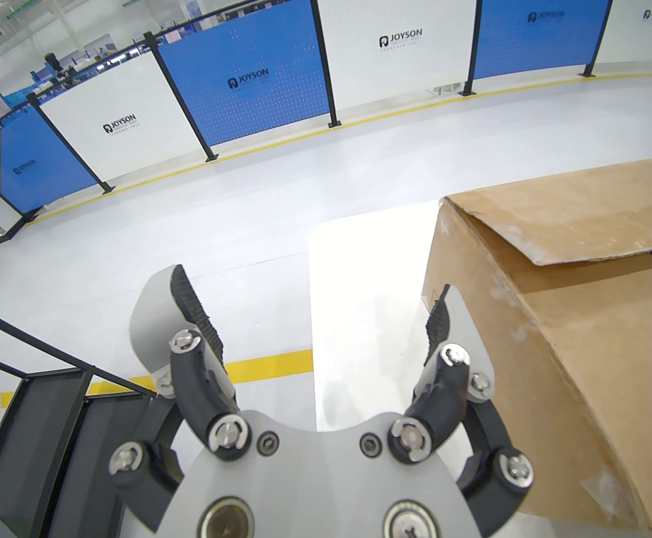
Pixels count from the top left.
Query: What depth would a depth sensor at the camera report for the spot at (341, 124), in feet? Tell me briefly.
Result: The camera is separated from the spot at (341, 124) by 8.7 feet.
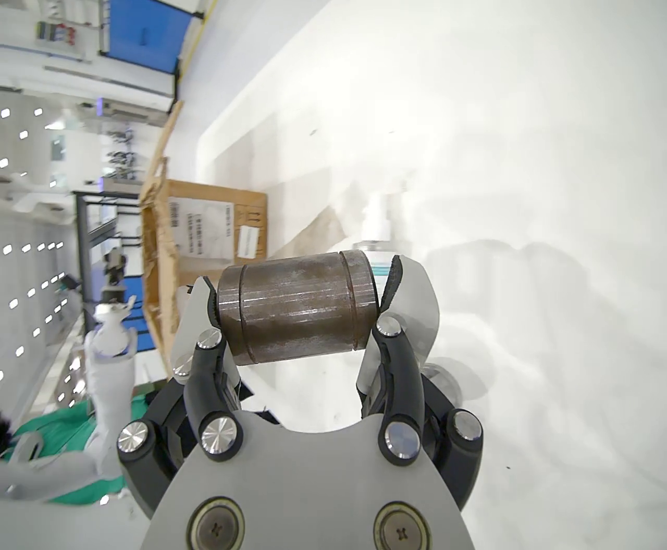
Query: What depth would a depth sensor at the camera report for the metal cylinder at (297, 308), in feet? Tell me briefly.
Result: The camera is separated from the metal cylinder at (297, 308) by 0.4 feet.
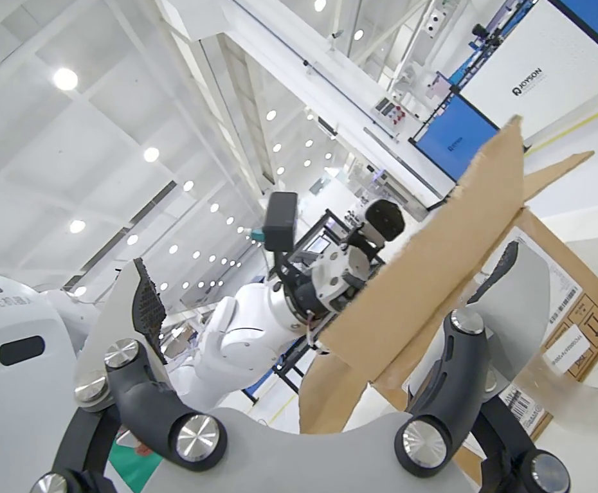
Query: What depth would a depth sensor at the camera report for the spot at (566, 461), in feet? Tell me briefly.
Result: The camera is separated from the spot at (566, 461) by 0.8 feet.
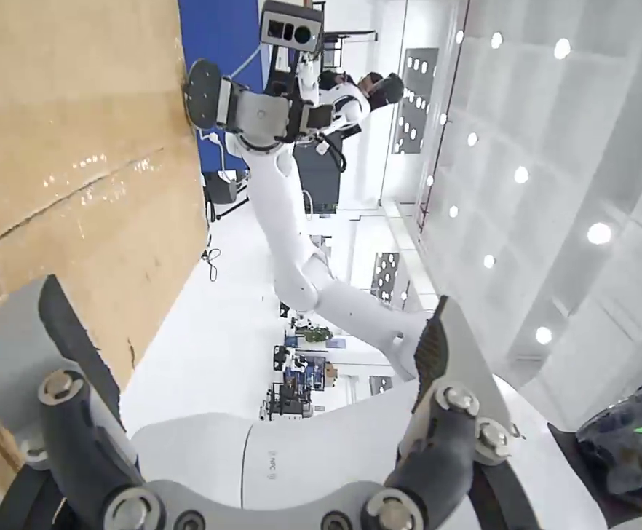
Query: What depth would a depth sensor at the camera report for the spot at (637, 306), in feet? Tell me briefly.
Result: The camera is separated from the spot at (637, 306) by 15.2 feet.
